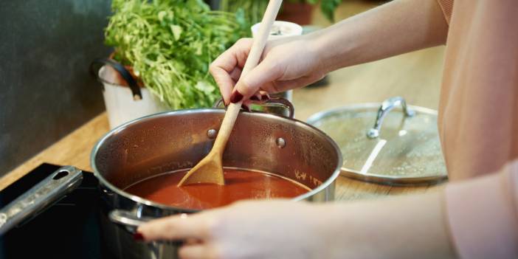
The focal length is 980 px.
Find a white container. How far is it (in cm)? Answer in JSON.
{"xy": [279, 34], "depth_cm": 140.2}
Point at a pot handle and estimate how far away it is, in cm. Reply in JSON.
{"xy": [270, 104], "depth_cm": 120.5}
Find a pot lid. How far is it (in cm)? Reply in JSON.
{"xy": [386, 141], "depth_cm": 142.6}
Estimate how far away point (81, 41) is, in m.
1.47
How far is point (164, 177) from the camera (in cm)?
123.5
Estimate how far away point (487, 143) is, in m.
0.99
